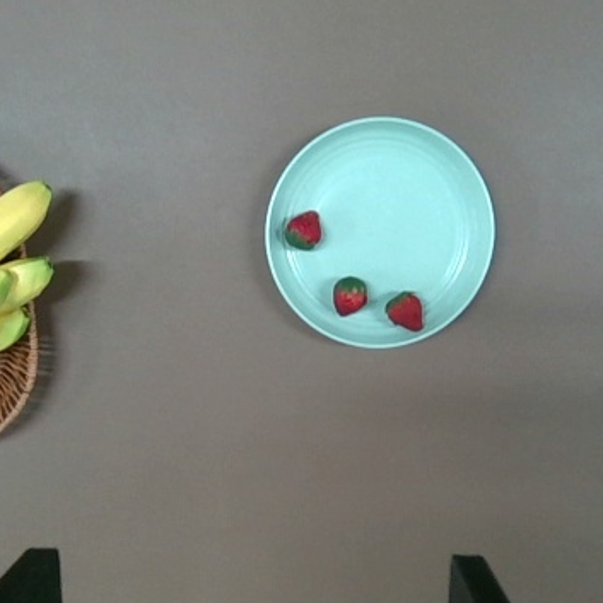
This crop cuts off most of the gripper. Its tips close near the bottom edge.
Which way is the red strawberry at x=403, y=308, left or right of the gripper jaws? Right
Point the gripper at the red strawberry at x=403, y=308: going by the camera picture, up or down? Up
